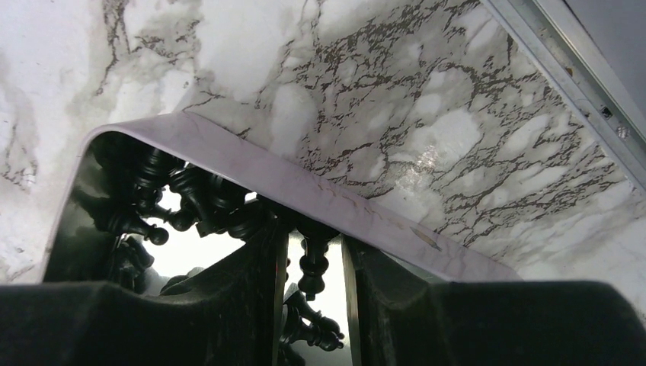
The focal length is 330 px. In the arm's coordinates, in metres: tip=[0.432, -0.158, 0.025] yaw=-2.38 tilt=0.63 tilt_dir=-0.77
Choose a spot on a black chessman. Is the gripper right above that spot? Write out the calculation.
Black chessman: at (317, 232)
Spot straight below the gripper: (313, 227)
Offset right in the image ≈ 0.002 m
Offset up in the image ≈ 0.001 m
Image right, in the arm's axes = (cos(yaw), sin(yaw)) = (cos(-2.38), sin(-2.38)) = (-0.724, -0.690)
Image up, in the arm's axes = (-sin(yaw), cos(yaw)) = (0.690, -0.724)
Move = offset right * image right + offset up * image up = 0.002 * (-0.724, -0.690) + 0.001 * (0.690, -0.724) = (-0.001, -0.002) m
Target = tip + move = (0.432, -0.158) + (-0.001, -0.002) = (0.431, -0.160) m
Distance to move = sqrt((-0.001)^2 + (-0.002)^2) = 0.002 m
Lined up (within 0.02 m)? 0.002 < 0.02, so yes
